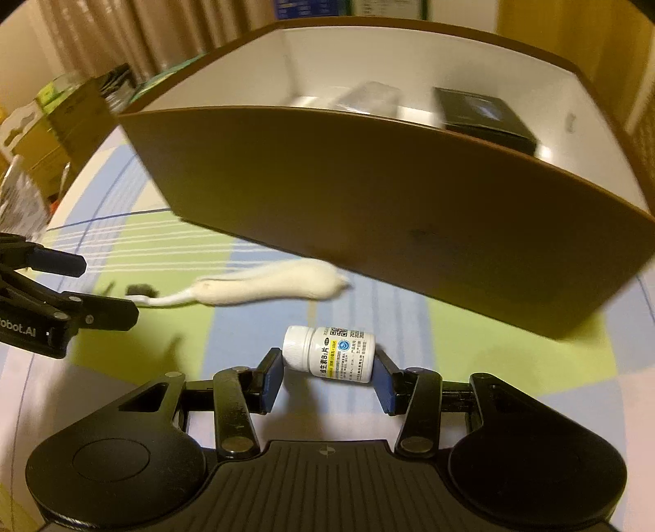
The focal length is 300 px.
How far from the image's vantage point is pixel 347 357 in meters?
0.126

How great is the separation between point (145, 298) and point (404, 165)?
203 millimetres

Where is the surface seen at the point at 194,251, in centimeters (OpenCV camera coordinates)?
(-10.8, -2.9, 23.9)

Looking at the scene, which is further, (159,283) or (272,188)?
(159,283)

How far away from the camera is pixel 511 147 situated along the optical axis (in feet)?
0.578

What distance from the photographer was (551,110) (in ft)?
0.703

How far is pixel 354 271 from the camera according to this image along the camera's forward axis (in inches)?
8.17

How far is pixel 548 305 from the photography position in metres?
0.137

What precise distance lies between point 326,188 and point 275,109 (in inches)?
1.87

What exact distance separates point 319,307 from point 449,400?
124 mm

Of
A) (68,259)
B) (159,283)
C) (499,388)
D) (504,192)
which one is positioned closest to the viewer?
(499,388)

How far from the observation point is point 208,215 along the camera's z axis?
0.228 meters

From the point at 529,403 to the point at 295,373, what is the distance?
13.3 cm

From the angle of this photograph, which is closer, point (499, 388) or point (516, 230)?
point (499, 388)

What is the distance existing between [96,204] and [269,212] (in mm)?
293

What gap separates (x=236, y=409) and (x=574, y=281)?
15.5cm

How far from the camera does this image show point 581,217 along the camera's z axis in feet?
0.281

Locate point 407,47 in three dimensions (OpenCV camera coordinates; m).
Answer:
(0.088, -0.250, 0.240)

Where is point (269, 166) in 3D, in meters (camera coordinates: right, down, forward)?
(-0.028, -0.062, 0.150)

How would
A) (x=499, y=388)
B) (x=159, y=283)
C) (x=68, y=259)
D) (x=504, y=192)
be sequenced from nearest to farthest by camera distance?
(x=499, y=388) < (x=504, y=192) < (x=68, y=259) < (x=159, y=283)

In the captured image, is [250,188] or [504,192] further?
[250,188]

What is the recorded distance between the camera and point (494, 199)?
0.343 feet

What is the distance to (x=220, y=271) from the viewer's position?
22.5 centimetres
